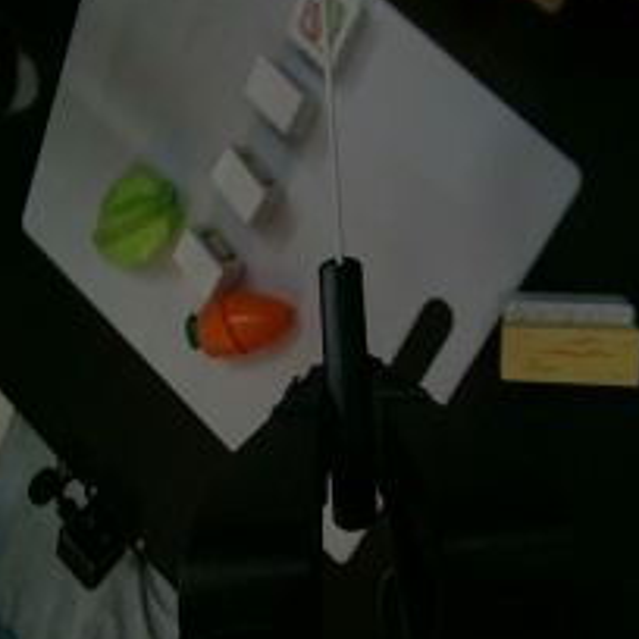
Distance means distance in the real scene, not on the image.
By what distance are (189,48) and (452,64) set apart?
18.8 cm

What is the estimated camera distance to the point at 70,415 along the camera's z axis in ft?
1.51

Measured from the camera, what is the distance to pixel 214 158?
0.36 metres

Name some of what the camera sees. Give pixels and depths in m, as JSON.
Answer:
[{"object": "white cutting board", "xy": [299, 148], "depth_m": 0.343}]

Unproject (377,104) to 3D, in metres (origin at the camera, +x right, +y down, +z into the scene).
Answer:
(0.038, -0.105, 0.323)

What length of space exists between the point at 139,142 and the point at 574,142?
30.8 centimetres

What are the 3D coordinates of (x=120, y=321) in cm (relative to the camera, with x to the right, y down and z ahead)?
(-16.9, 0.1, 41.7)

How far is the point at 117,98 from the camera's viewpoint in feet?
1.26

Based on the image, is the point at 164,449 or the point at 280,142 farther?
the point at 164,449

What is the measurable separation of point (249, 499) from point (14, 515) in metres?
0.72

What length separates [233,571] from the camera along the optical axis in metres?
0.07

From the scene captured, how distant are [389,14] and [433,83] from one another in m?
0.04

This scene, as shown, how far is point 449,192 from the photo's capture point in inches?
12.47

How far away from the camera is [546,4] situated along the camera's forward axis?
28.2 centimetres

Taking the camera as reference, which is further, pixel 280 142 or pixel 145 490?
pixel 145 490

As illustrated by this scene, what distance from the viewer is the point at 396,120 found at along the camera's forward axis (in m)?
0.32

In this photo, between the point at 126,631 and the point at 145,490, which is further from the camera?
the point at 126,631

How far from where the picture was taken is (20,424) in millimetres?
652
